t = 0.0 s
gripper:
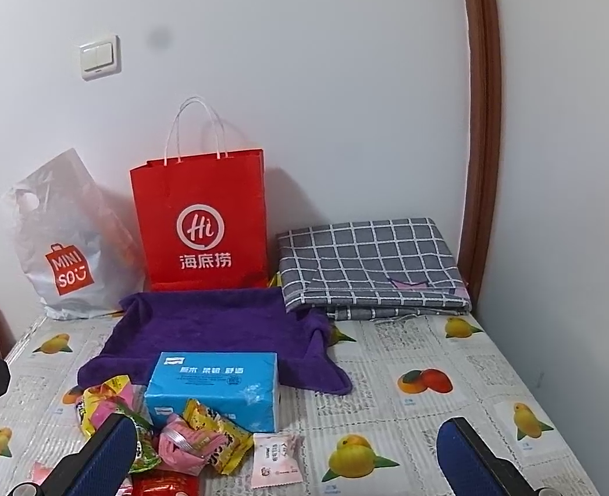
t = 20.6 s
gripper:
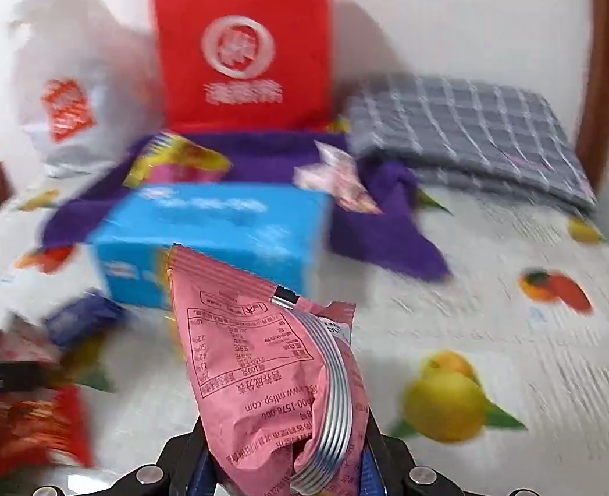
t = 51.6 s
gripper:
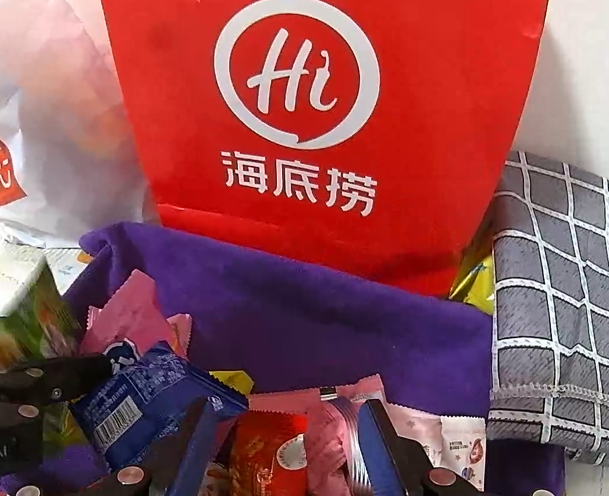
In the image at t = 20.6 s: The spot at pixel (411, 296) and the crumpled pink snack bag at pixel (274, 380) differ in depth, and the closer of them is the crumpled pink snack bag at pixel (274, 380).
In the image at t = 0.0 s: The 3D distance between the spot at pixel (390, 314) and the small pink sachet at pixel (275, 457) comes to 0.346 meters.
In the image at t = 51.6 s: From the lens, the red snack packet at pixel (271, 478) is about 0.118 meters away.
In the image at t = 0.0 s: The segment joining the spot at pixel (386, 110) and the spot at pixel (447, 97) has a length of 0.150 meters.
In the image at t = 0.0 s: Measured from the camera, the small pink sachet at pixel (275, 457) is 0.327 meters away.
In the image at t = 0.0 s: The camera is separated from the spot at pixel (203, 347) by 0.530 meters.
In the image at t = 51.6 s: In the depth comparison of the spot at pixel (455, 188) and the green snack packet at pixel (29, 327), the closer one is the green snack packet at pixel (29, 327).
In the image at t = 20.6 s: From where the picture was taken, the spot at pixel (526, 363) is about 0.197 meters away.
